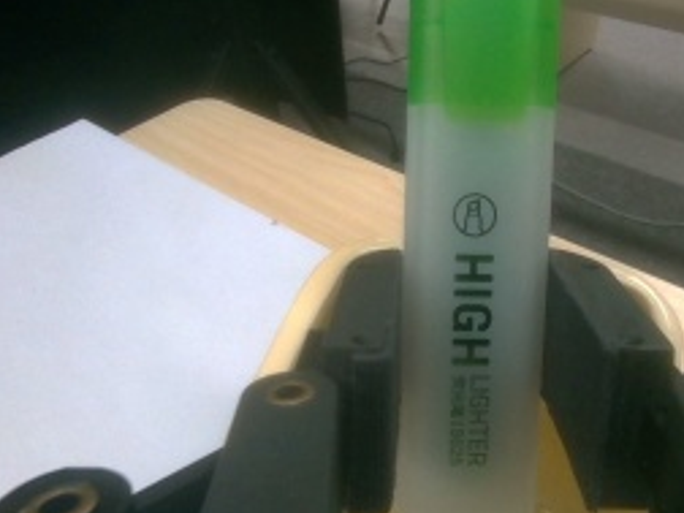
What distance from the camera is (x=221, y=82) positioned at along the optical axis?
121.2cm

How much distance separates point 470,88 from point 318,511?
2.36 inches

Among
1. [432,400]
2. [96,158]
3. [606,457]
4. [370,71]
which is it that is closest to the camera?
[606,457]

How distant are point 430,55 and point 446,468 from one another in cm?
6.4

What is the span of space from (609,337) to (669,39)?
235.6 cm

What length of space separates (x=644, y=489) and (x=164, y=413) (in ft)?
0.70

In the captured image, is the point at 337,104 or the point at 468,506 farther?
the point at 337,104

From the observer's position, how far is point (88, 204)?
0.36m

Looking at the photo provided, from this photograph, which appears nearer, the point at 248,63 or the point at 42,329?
the point at 42,329

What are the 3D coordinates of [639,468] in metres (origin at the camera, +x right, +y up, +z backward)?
(0.038, -0.027, -0.071)

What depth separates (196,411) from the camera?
0.823ft

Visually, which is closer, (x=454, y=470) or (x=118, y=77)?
(x=454, y=470)

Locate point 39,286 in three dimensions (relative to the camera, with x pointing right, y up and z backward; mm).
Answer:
(-148, -15, -313)

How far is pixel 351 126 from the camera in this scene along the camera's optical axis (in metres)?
1.61

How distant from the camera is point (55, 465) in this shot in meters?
0.24

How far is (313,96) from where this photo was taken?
135.3 cm

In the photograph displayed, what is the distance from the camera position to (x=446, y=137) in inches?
3.37

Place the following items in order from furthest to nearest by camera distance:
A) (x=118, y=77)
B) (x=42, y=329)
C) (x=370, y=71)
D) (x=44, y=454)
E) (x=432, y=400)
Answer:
(x=370, y=71) > (x=118, y=77) > (x=42, y=329) > (x=44, y=454) > (x=432, y=400)

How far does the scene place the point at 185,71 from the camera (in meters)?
1.12

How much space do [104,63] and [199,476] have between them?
102.8 centimetres

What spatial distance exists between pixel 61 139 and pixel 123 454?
252 mm

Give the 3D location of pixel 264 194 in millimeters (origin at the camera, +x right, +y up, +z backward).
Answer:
(-47, 39, -381)

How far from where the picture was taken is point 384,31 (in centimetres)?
203.0
